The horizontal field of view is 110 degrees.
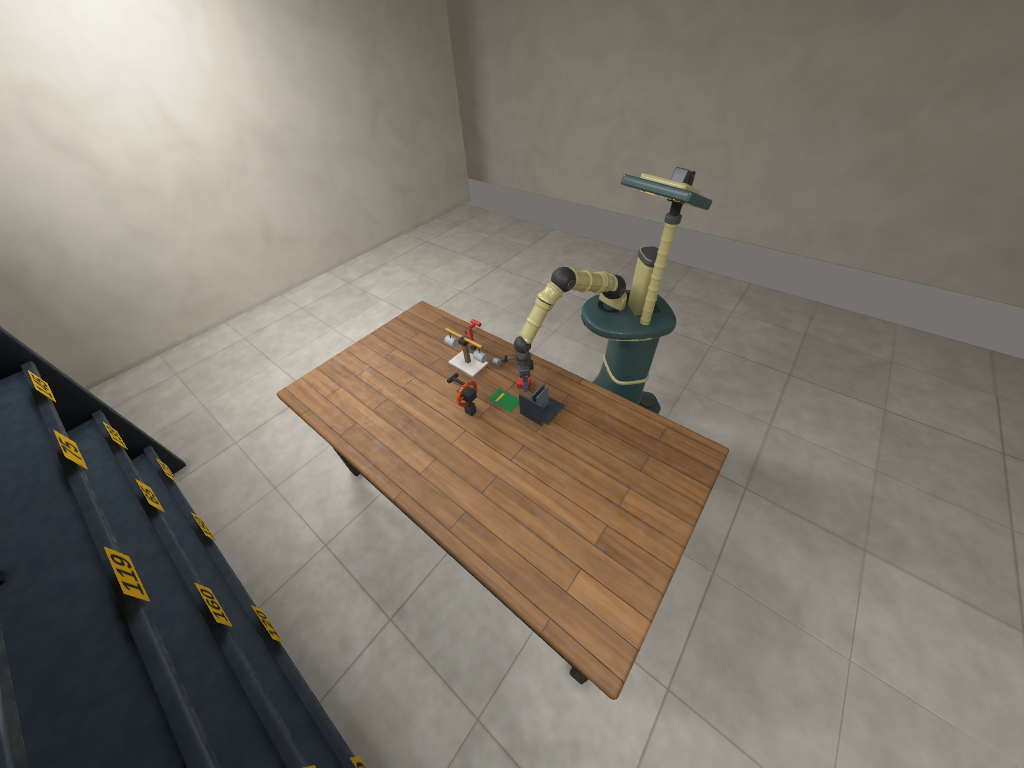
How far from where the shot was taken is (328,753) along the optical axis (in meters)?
1.321

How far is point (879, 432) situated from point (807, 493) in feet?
2.690

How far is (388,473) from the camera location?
58.21 inches

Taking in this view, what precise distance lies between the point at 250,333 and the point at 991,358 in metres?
6.402

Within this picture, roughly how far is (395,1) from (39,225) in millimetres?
3687

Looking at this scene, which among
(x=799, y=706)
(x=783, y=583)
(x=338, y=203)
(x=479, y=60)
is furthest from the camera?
(x=479, y=60)

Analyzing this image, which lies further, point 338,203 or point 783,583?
point 338,203

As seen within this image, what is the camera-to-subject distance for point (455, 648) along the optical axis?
1.738 metres

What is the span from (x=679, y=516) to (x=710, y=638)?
909 mm

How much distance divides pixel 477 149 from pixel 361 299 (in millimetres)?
3645

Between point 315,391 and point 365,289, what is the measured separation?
2.514 meters

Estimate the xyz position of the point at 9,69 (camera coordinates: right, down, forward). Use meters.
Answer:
(-3.092, -1.935, 2.216)

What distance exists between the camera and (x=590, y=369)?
2976 millimetres

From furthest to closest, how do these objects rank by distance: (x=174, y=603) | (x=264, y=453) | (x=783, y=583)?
1. (x=264, y=453)
2. (x=783, y=583)
3. (x=174, y=603)

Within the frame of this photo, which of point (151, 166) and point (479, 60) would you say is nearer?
point (151, 166)

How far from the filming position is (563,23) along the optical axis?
4.090 meters

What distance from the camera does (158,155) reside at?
9.349ft

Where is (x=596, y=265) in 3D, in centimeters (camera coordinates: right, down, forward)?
(96.2, -134.9, 410.1)

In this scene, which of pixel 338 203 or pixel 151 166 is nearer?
pixel 151 166

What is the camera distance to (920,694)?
1547mm

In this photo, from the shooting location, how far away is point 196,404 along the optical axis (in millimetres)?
2927

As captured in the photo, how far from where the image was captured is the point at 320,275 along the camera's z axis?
13.966 ft

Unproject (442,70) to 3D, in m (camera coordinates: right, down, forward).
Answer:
(-0.841, -3.795, 4.360)
